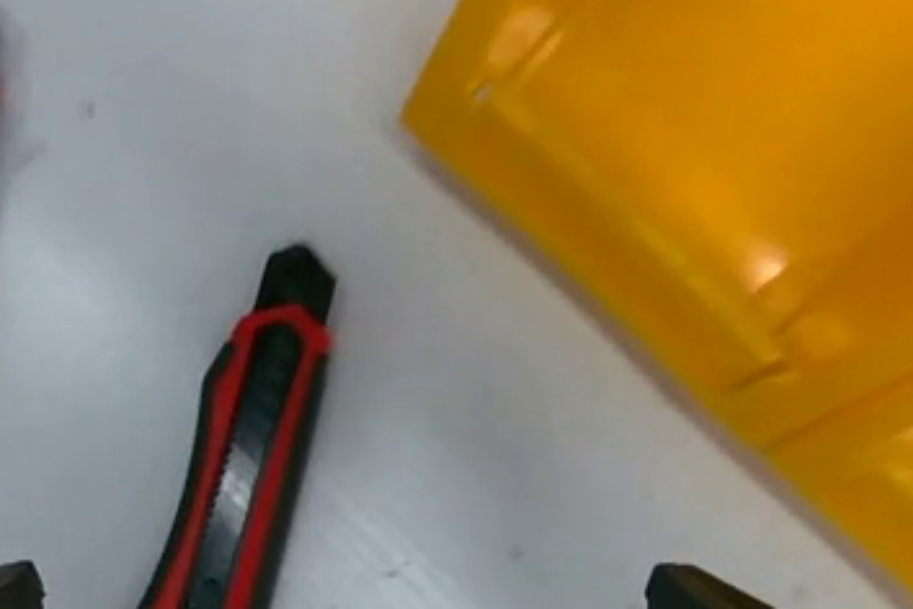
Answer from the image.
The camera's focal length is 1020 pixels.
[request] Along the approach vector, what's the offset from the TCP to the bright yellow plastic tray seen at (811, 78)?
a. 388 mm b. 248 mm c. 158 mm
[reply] c.
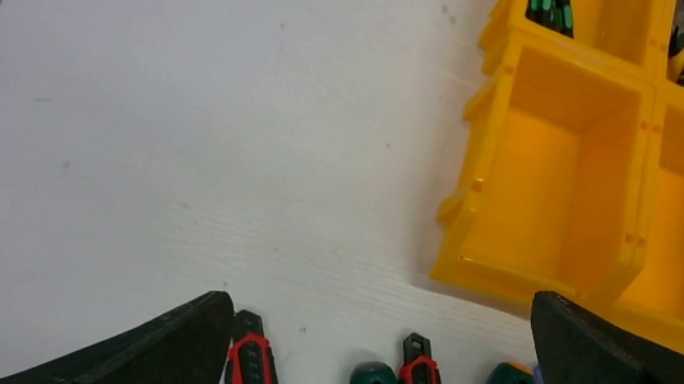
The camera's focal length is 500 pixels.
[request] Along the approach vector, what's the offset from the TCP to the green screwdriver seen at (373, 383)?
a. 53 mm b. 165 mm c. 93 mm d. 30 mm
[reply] a.
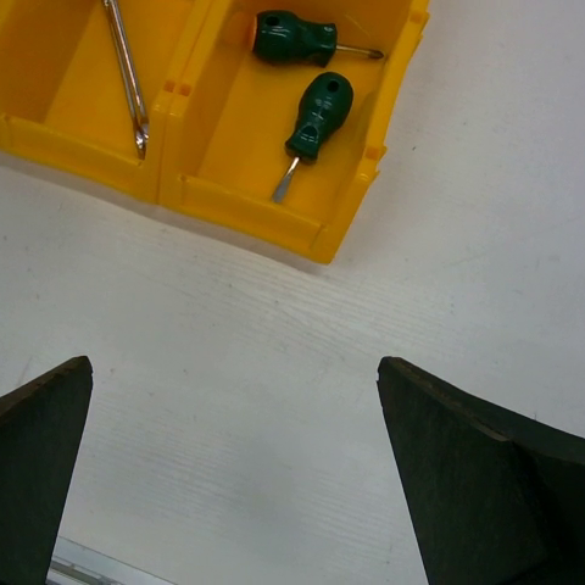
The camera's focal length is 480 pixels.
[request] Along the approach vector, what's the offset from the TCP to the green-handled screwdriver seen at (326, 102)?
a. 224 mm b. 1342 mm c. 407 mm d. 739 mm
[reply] a.
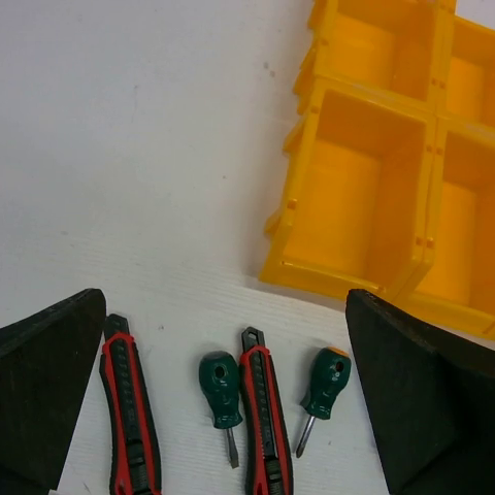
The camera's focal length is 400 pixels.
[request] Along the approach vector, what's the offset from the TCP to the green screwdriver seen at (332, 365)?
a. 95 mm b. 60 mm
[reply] b.
